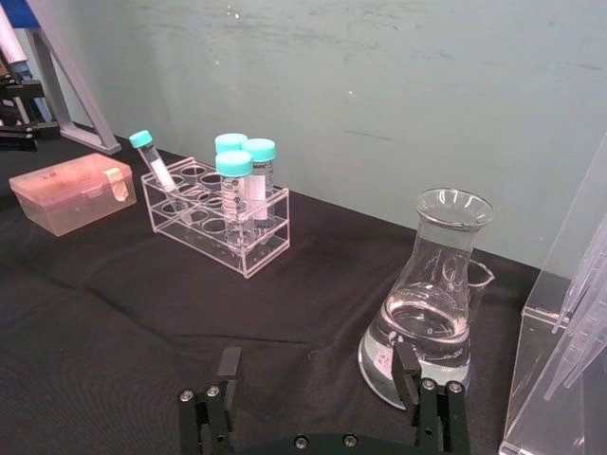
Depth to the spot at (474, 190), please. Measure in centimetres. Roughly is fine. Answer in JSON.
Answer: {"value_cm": 77}
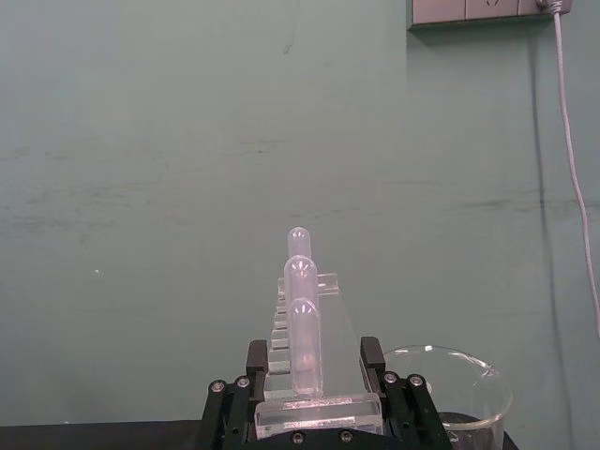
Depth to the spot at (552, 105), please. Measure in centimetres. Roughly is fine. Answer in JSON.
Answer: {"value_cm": 65}
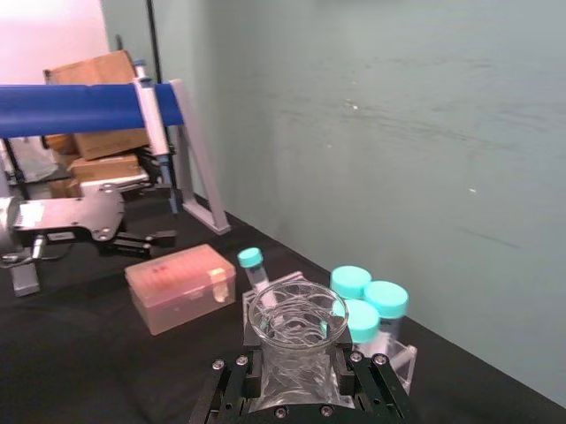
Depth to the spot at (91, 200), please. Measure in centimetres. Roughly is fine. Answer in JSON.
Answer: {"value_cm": 37}
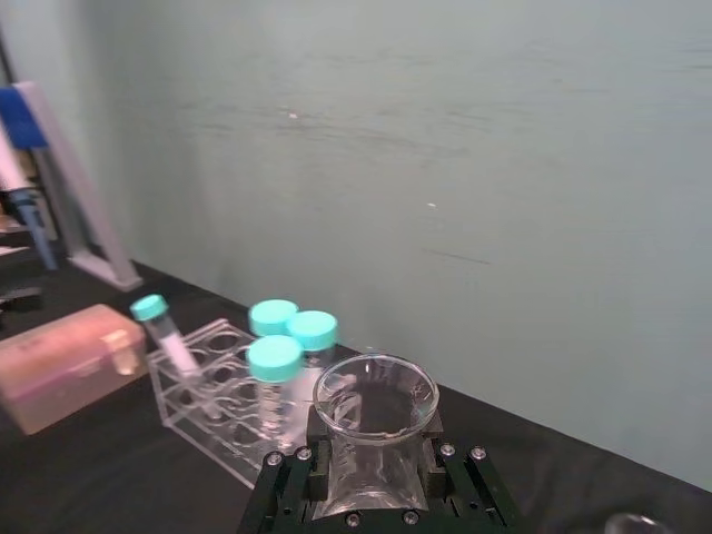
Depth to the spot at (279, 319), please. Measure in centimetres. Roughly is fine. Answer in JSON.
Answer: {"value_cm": 31}
